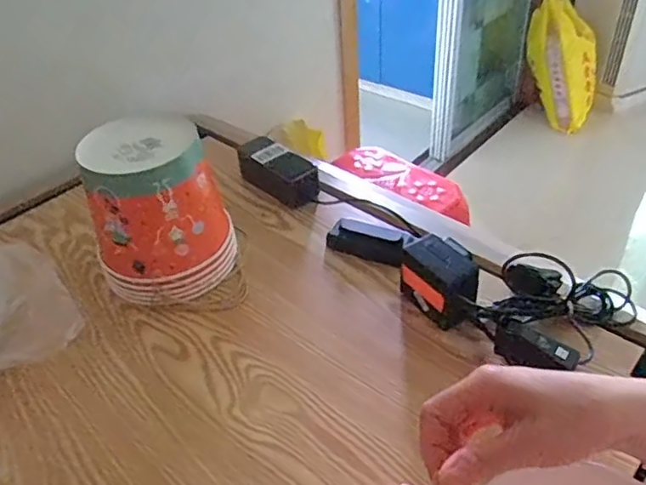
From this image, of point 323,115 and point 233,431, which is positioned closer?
point 233,431

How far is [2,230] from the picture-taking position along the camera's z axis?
777mm

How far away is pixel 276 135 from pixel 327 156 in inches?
5.34

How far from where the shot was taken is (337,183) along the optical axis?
33.44 inches

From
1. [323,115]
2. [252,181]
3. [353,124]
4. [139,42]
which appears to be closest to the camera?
[252,181]

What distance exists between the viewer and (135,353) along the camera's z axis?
616mm

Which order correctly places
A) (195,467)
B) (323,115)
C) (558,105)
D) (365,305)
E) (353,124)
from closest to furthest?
(195,467), (365,305), (323,115), (353,124), (558,105)

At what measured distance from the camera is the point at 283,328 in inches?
25.18

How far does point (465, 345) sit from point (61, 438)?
406 millimetres

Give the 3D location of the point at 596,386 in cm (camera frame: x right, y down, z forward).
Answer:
(15.7, 8.3, 33.3)

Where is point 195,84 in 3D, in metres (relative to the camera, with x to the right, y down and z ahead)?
(-0.276, -0.340, 1.248)

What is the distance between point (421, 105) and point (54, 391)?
7.185 ft

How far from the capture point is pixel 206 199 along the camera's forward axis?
657mm

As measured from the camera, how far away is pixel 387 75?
9.150 ft

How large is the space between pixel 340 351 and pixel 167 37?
87.5 cm

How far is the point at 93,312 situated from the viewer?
2.146ft

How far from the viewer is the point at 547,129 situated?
7.625 ft

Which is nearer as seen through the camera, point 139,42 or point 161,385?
point 161,385

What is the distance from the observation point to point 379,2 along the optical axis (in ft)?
8.15

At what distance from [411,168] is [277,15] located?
0.47 m

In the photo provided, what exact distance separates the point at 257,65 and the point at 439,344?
2.858ft

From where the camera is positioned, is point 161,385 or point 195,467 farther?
point 161,385

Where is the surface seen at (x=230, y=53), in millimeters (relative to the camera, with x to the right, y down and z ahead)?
(-199, -407, 1248)
